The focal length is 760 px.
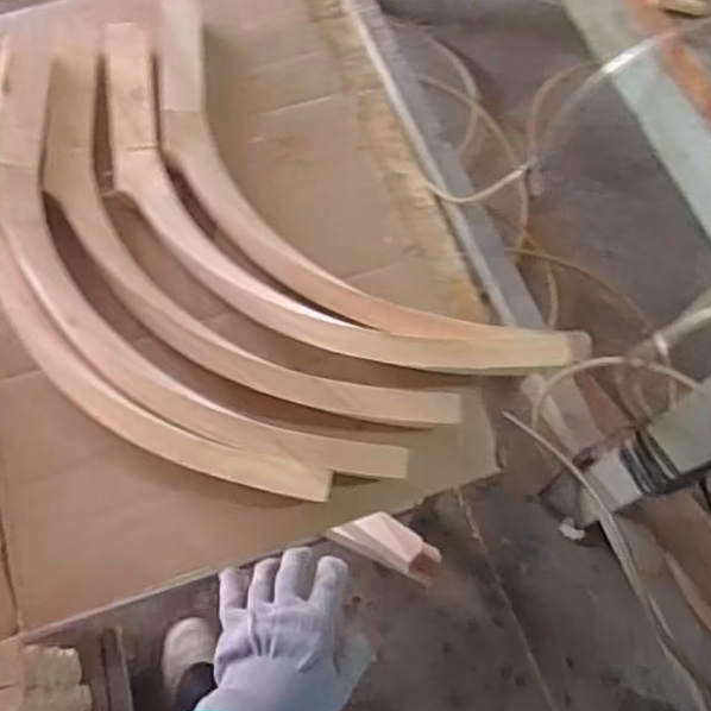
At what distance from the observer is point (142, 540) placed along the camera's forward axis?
68.5cm

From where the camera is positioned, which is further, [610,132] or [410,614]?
[610,132]

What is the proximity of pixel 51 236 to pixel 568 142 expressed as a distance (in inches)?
49.36

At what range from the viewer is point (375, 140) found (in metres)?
0.909

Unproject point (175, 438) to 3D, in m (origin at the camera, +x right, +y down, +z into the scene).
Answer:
(-0.168, 0.077, 0.693)

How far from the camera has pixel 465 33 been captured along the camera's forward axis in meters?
1.971

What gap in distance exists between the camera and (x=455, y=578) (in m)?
1.314

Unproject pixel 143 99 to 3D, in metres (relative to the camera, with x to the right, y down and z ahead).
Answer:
(-0.245, -0.292, 0.866)

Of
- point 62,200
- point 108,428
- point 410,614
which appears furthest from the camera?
point 410,614

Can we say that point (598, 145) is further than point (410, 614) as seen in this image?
Yes

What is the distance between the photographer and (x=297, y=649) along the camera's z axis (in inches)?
18.90

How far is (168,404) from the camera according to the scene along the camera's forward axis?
698 mm

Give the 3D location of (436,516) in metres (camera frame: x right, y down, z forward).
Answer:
(0.139, 0.285, 1.350)

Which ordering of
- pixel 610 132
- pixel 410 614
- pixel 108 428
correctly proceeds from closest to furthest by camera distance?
pixel 108 428
pixel 410 614
pixel 610 132

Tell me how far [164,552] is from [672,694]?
1.006m

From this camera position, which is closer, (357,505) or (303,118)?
(357,505)

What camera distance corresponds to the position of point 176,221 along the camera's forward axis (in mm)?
786

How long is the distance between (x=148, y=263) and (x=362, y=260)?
0.229 meters

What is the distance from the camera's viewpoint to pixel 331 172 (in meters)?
0.882

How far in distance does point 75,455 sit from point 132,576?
12.8 centimetres

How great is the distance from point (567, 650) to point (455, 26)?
4.908 ft

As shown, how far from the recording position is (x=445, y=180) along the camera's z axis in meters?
1.534

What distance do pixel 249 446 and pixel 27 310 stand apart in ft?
0.878
